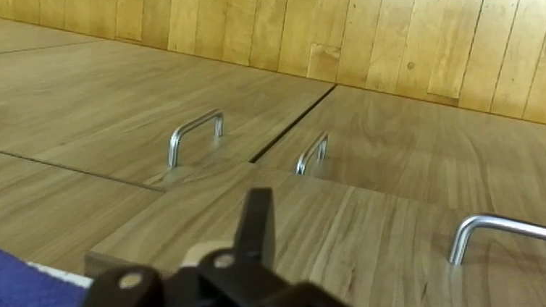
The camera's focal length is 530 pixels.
**Compute the depth of point (232, 98) in camera coordinates. Give it in cm.**
71.3

**Does point (227, 35) lie farther from the camera than the adjoining drawer at (15, 204)?**
Yes

**Which is nearer to the camera, would you say: point (338, 264) or point (278, 111)?**
point (338, 264)

